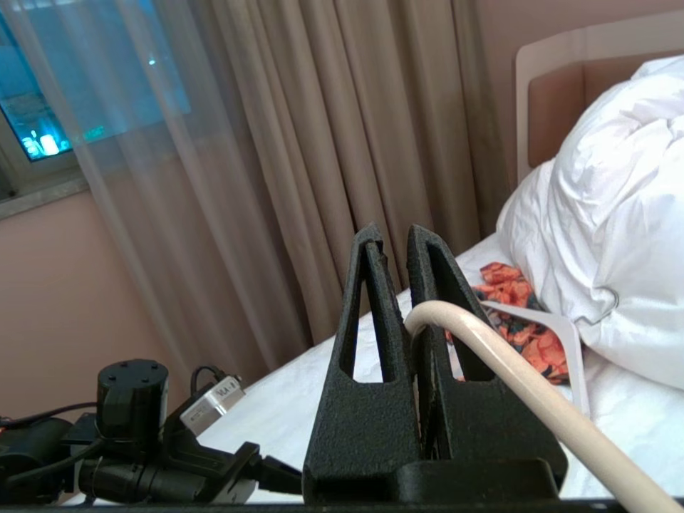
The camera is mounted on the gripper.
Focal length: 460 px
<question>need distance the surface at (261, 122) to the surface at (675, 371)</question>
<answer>135.5 cm</answer>
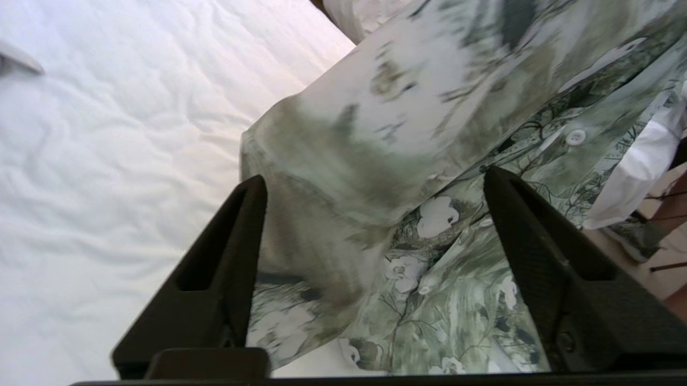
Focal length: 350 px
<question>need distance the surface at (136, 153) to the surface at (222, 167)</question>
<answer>10.8 cm</answer>
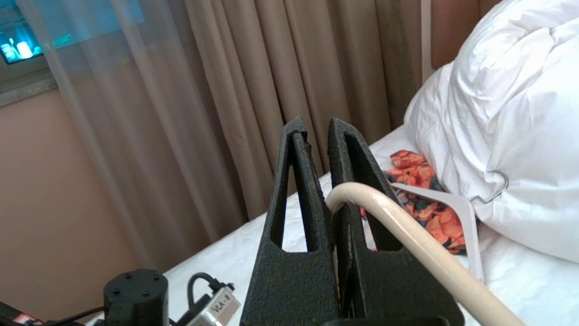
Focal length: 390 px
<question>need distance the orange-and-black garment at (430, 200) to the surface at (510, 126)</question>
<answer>25.8 cm</answer>
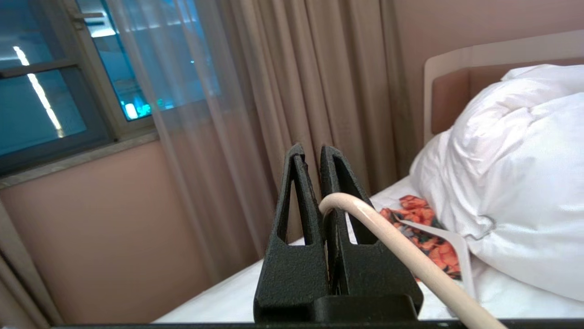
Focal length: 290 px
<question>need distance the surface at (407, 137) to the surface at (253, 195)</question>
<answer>117.1 cm</answer>
